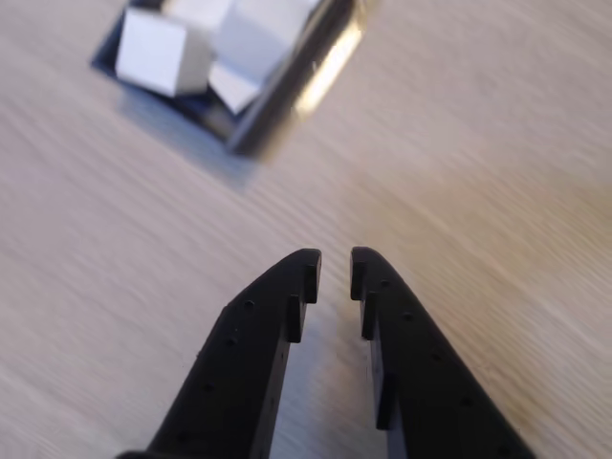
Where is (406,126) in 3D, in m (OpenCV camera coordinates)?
(0.040, -0.033, 0.155)

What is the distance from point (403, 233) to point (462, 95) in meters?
0.06

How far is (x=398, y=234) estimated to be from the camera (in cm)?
15.9

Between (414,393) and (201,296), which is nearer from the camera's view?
(414,393)

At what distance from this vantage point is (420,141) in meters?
0.15

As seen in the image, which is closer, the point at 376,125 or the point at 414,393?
the point at 414,393

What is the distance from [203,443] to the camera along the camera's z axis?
62 mm

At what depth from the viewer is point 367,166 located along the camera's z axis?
15.9 cm

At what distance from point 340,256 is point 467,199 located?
5.2cm

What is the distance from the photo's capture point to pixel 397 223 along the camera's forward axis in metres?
0.16

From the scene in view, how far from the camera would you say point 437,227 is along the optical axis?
0.15 metres

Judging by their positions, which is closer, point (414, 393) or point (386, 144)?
point (414, 393)

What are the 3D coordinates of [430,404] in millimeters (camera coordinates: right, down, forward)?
(24, 33, 70)

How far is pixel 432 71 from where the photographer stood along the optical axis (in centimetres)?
15.1

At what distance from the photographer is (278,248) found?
0.17 meters
